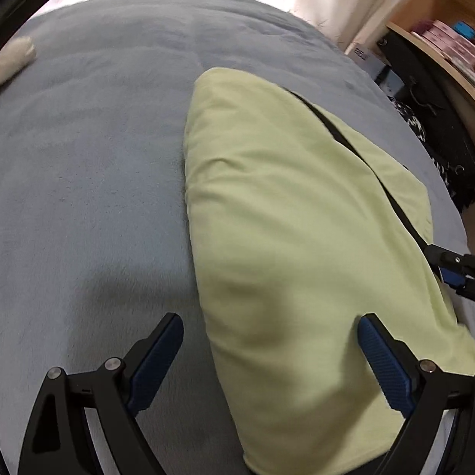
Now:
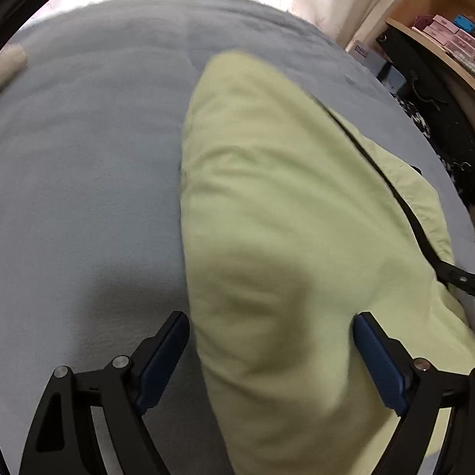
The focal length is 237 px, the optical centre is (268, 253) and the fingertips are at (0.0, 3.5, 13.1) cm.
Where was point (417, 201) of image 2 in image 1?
[401, 192]
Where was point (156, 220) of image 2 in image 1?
[166, 218]
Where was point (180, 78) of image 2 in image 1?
[190, 80]
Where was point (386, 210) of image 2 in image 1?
[371, 199]
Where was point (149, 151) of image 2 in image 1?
[160, 151]
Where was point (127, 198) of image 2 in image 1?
[139, 197]
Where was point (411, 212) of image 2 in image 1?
[396, 203]
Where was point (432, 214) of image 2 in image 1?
[416, 205]
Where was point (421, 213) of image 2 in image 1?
[406, 204]
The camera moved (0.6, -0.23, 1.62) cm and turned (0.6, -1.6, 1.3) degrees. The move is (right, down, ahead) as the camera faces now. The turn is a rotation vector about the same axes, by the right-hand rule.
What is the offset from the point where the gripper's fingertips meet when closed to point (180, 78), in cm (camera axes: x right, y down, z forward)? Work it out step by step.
Match in image 1: (190, 80)
Lens distortion: too large to triangulate
Depth ≈ 16.8 cm
Right of the camera ≈ -8.4 cm
Down from the camera ≈ -16.7 cm
Offset = (right, down, depth) - fingertips = (-8.4, -16.7, 16.8) - (0.0, 3.5, 13.1) = (-8.4, -20.2, 3.7) cm
Between the fingers? no
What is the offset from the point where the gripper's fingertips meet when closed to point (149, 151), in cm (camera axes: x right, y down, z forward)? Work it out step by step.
Match in image 1: (160, 151)
Lens distortion: too large to triangulate
Depth ≈ 13.2 cm
Right of the camera ≈ -7.9 cm
Down from the camera ≈ -6.8 cm
Offset = (right, down, depth) - fingertips = (-7.9, -6.8, 13.2) - (0.0, 3.5, 13.1) = (-7.9, -10.3, 0.1) cm
Between the fingers? no
